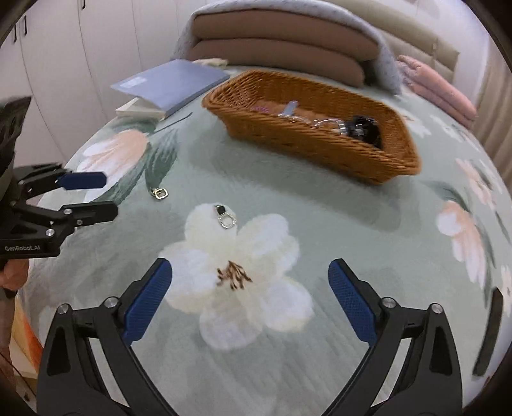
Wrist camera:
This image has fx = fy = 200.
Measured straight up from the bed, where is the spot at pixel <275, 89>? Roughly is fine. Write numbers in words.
three centimetres
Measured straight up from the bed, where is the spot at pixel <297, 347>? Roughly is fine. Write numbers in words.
zero centimetres
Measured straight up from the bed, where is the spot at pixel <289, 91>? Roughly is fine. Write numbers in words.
four centimetres
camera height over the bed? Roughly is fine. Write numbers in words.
seventeen centimetres
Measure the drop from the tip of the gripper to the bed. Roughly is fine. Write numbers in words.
four centimetres
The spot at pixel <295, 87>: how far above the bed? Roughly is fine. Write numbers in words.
five centimetres
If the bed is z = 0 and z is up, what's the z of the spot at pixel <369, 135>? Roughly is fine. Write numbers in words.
four centimetres
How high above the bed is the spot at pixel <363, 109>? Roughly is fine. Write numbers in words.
four centimetres
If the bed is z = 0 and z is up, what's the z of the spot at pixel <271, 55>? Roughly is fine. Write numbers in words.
five centimetres
